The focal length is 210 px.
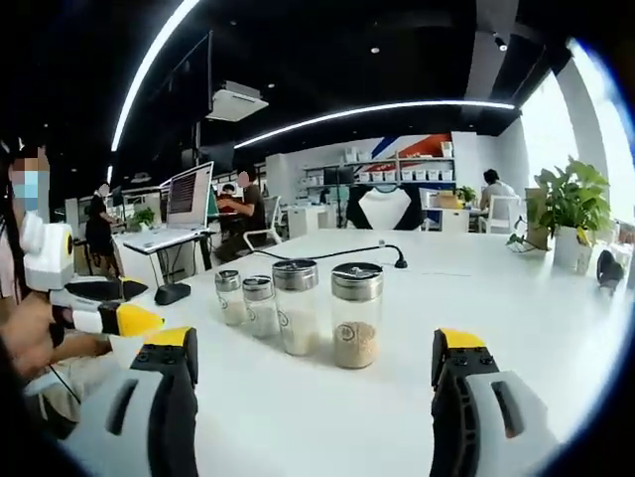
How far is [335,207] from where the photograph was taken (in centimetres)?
457.2

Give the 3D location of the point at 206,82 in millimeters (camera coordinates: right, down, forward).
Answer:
(-334, -481, 453)

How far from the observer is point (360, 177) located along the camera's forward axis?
17.708 ft

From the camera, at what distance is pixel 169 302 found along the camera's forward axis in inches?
14.91

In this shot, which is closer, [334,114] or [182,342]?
[182,342]

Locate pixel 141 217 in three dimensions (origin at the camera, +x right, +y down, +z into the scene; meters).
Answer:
(-2.544, -0.303, 2.288)

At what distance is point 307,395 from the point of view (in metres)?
0.181

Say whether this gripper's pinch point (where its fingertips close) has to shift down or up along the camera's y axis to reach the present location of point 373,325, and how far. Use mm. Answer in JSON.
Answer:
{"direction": "down", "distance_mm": 41}

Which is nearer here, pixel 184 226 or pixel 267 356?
pixel 267 356

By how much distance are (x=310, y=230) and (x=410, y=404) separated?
11.893 ft

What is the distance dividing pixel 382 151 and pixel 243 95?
12.853 feet

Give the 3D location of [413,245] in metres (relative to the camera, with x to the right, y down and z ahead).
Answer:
(0.394, 0.033, 0.767)

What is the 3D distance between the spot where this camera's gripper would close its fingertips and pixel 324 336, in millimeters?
187

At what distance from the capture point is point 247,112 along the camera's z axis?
3.027 meters

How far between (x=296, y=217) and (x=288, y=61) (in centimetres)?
262.3

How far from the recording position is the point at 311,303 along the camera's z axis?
0.788 feet

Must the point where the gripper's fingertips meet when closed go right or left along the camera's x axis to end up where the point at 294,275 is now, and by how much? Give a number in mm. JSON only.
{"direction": "left", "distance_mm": 34}

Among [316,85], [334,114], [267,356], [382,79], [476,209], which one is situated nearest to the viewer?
[267,356]

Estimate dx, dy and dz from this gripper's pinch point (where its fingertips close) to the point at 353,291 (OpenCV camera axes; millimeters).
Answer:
(28, -2, 73)

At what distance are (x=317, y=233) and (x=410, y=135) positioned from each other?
498.5cm

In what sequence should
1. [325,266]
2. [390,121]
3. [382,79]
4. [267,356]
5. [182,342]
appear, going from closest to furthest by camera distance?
[182,342]
[267,356]
[325,266]
[382,79]
[390,121]

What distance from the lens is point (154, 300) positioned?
387mm

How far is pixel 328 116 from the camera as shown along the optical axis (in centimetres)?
369.0

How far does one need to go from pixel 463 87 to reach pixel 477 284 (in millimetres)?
3990

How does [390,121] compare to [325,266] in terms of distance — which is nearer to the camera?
[325,266]

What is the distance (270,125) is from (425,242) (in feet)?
15.450

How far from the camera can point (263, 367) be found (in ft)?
0.743
